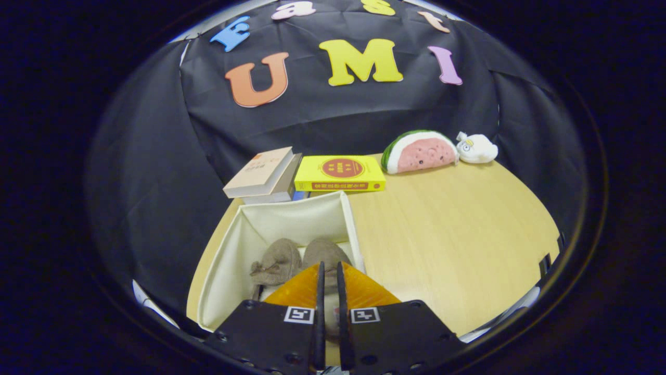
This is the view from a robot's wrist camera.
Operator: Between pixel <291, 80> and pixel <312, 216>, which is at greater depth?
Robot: Pixel <291, 80>
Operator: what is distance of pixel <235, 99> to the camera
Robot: Approximately 597 millimeters
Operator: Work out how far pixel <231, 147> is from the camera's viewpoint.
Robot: Approximately 739 millimeters
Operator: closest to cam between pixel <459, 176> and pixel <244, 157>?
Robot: Pixel <459, 176>
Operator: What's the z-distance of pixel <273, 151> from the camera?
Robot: Approximately 605 millimeters
